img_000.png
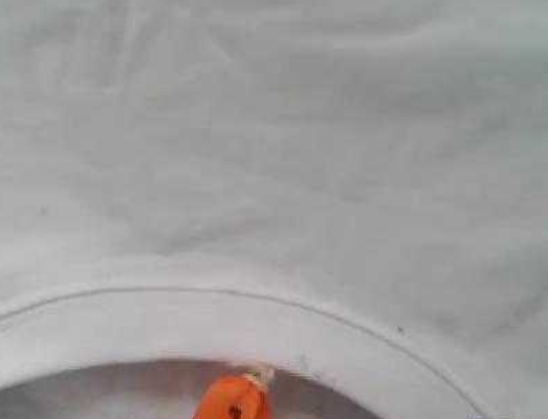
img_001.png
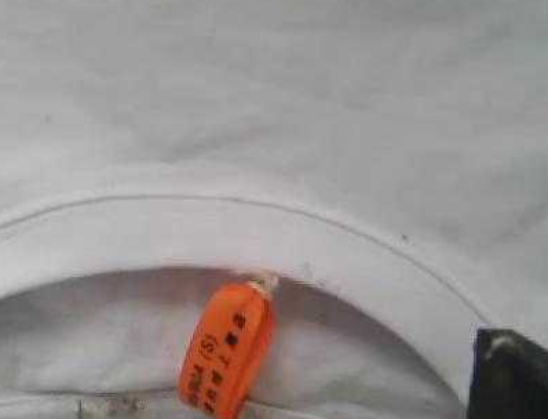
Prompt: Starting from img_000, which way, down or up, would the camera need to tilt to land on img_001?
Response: Down.

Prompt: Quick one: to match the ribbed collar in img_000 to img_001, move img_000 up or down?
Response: Up.

